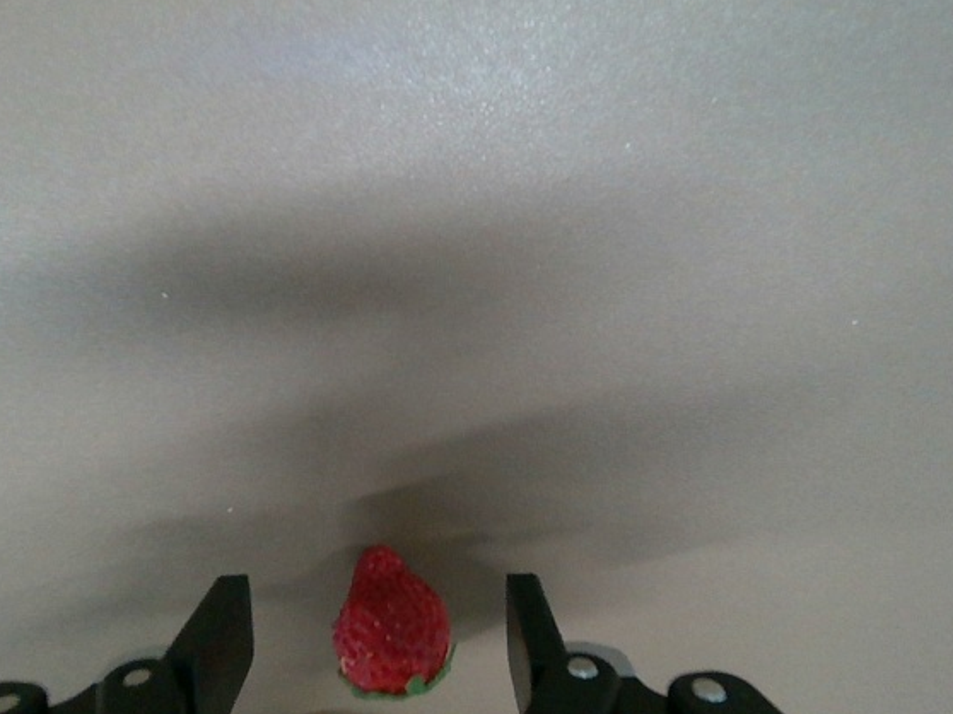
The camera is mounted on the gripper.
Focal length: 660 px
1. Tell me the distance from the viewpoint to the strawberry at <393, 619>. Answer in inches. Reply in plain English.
Looking through the camera, the strawberry at <393, 619> is about 6.5 in away.
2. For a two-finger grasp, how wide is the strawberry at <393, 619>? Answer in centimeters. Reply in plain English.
The estimated width of the strawberry at <393, 619> is 2.9 cm.
